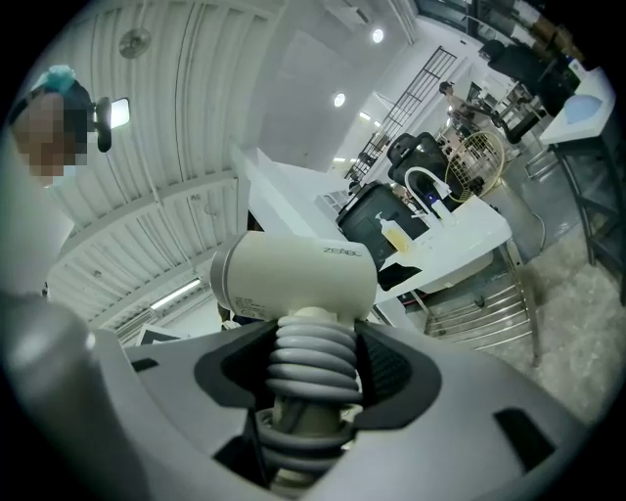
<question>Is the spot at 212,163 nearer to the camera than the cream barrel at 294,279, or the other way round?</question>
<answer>cream barrel at 294,279</answer>
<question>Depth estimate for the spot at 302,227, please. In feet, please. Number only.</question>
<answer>4.1</answer>
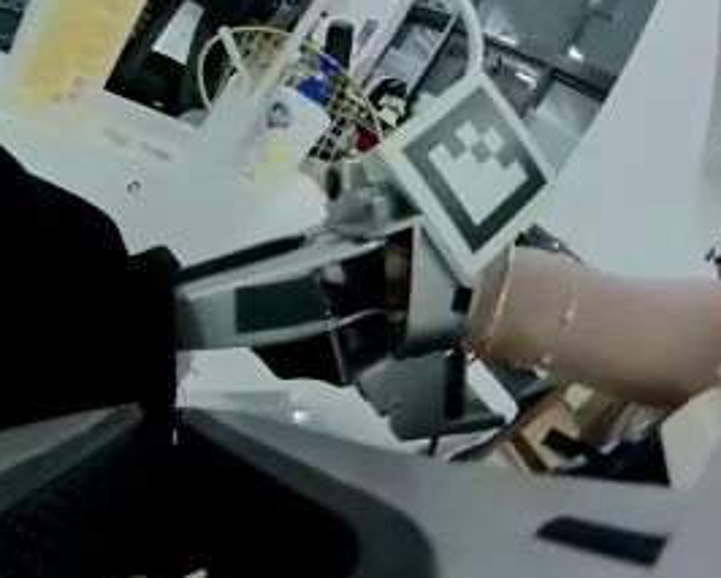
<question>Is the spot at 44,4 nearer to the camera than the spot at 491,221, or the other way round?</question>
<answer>spot at 491,221</answer>
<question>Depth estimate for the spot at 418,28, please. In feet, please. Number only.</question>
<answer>18.5</answer>
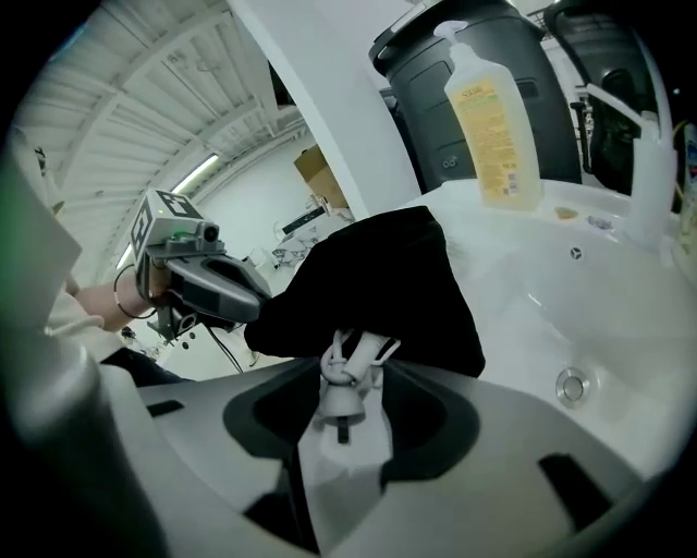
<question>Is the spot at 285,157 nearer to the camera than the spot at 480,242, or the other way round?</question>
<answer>spot at 480,242</answer>
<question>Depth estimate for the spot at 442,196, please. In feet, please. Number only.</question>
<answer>1.2</answer>
